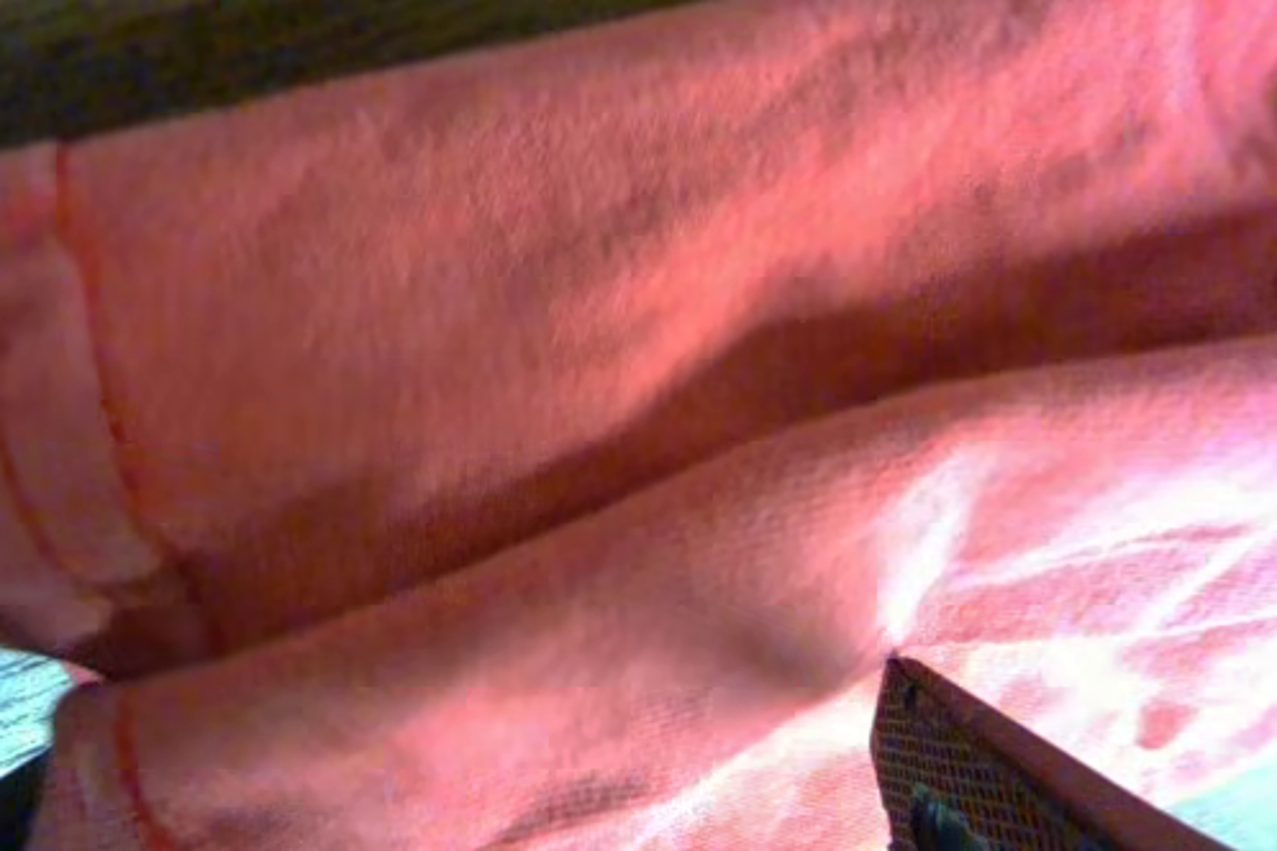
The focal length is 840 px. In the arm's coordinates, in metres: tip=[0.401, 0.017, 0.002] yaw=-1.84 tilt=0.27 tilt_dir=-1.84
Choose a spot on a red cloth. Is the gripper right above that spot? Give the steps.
Red cloth: pixel (460, 406)
Going straight down, the gripper lands at: (542, 706)
Offset right in the picture ≈ -0.007 m
Offset up in the picture ≈ 0.036 m
Picture right, in the arm's axes = (cos(yaw), sin(yaw)) = (cos(-1.84), sin(-1.84)) = (-0.266, -0.964)
Picture up, in the arm's axes = (-sin(yaw), cos(yaw)) = (0.964, -0.266)
Move = offset right × picture right + offset up × picture up = -0.007 × (-0.266, -0.964) + 0.036 × (0.964, -0.266) = (0.037, -0.003) m
Target = tip + move = (0.401, 0.017) + (0.037, -0.003) = (0.438, 0.014) m
Length of the move = √(0.037² + (-0.003)²) = 0.037 m
Lined up (within 0.02 m)? 0.037 ≥ 0.02, so no
